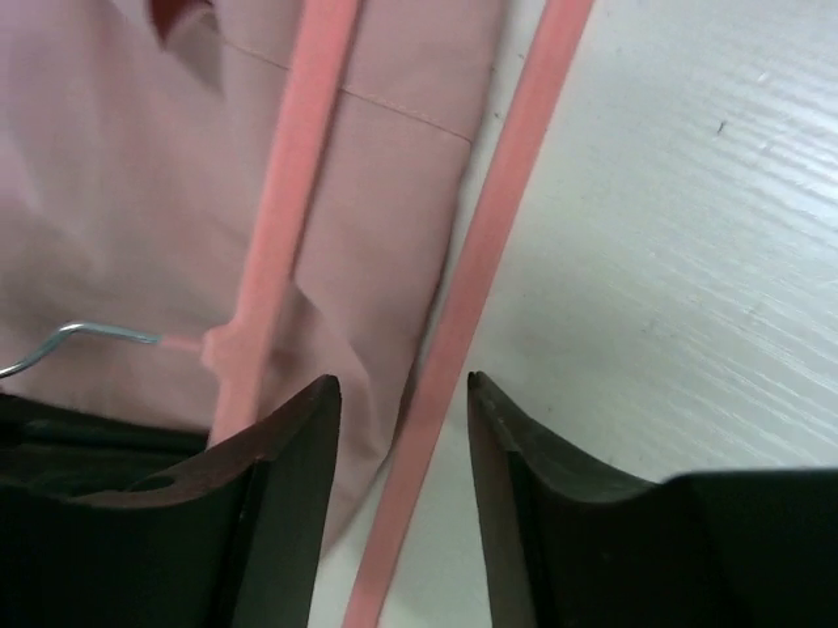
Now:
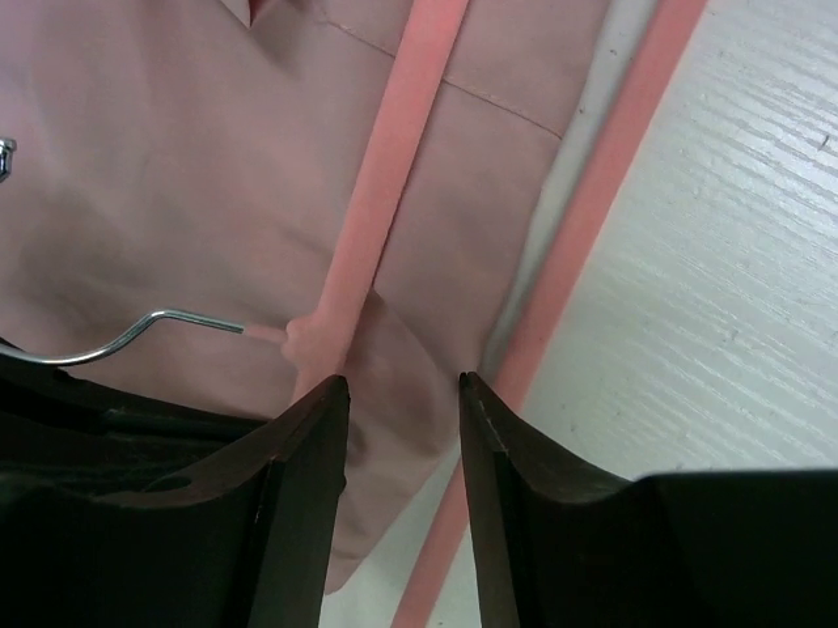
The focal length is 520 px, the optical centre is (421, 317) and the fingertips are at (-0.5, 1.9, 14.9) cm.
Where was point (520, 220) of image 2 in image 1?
[438, 220]
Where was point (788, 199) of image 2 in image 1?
[691, 186]
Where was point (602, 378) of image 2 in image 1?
[530, 375]
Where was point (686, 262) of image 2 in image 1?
[601, 254]
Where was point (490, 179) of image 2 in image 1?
[398, 181]
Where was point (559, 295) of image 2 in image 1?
[481, 292]
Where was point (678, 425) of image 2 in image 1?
[606, 419]
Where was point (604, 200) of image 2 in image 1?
[517, 197]
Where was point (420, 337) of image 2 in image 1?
[351, 341]
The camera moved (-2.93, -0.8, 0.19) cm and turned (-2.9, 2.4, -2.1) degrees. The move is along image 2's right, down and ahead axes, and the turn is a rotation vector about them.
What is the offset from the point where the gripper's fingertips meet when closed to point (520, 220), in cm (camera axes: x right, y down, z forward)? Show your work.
Same point in image 1: (438, 220)
Lens distortion: small
Without the rotation = (438, 220) rotated by (2.9, -2.4, 2.1) degrees = (420, 193)
Parallax in x = 420 − 520 = -100 px
Pixels from centre = 420 − 421 = -1 px
Depth = (focal length × move right − pixels from centre × move ahead) ÷ parallax = (520 × (-2.93) − (-1) × 0.19) ÷ (-100) = (-1523.6 − (-0.19)) ÷ (-100) = -1523.41 ÷ (-100) = 15.2 cm
Right of the camera = (x − centre x) × depth ÷ focal length = (520 − 421) × 15.2 ÷ 520 = 2.9 cm
Down from the camera = (y − centre y) × depth ÷ focal length = (220 − 317) × 15.2 ÷ 520 = -2.8 cm
From the fingertips = (right, down, depth) − fingertips = (2.9, -2.8, 15.2) − (-0.5, 1.9, 14.9) = (3.4, -4.7, 0.3) cm
Is that point where the fingertips would close? no
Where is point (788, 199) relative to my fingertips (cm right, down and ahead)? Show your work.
Same point in image 1: (691, 186)
Lens distortion: small
Without the rotation = (691, 186) rotated by (2.9, -2.4, 2.1) degrees = (672, 170)
Parallax in x = 672 − 788 = -116 px
Pixels from centre = 672 − 421 = 251 px
Depth = (focal length × move right − pixels from centre × move ahead) ÷ parallax = (520 × (-2.93) − 251 × 0.19) ÷ (-116) = (-1523.6 − 47.69) ÷ (-116) = -1571.29 ÷ (-116) = 13.5 cm
Right of the camera ≈ 9.7 cm
Down from the camera ≈ -3.1 cm
From the fingertips = (right, down, depth) − fingertips = (9.7, -3.1, 13.5) − (-0.5, 1.9, 14.9) = (10.2, -5.0, -1.4) cm
Is that point where the fingertips would close? no
